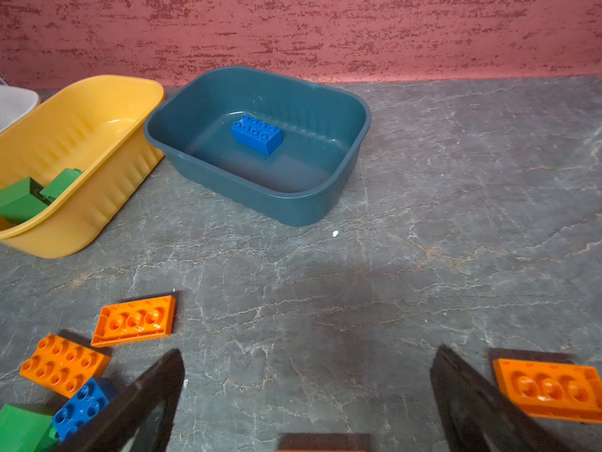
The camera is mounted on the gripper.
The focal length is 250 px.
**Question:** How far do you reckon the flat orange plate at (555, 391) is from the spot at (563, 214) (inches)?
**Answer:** 6.8

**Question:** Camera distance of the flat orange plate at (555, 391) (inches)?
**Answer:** 7.0

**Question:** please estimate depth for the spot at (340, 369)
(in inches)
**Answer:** 8.1

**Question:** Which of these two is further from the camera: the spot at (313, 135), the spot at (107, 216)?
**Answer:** spot at (313, 135)

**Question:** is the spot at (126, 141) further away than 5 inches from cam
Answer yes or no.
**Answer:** yes

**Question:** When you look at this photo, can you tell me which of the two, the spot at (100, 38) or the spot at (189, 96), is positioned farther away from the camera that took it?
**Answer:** spot at (100, 38)

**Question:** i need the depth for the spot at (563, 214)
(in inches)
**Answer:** 10.2

